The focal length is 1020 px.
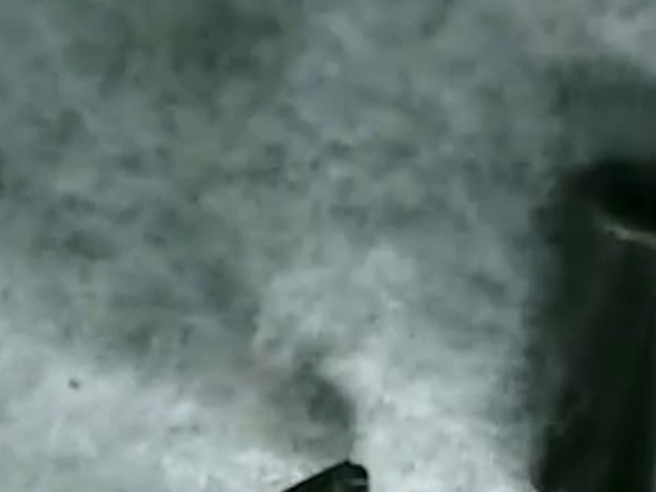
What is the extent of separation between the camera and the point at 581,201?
0.10 metres

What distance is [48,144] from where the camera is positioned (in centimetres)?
10.9

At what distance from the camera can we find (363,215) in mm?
107

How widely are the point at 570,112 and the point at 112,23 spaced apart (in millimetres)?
44

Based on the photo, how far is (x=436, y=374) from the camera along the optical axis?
0.376 feet

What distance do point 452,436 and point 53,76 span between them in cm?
5.8

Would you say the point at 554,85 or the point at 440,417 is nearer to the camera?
the point at 554,85

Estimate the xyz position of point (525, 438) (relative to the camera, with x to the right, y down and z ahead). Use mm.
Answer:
(23, 22, 117)

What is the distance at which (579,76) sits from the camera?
0.10m

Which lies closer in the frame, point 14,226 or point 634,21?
point 634,21

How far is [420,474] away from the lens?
0.12 metres

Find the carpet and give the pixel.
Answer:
[33, 99]

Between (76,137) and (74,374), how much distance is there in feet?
0.10

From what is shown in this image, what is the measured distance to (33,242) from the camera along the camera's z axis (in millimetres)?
115

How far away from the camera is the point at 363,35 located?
0.10 m

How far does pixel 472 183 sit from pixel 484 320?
1.6 cm

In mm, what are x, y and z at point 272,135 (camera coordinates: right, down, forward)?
(-5, -11, 104)
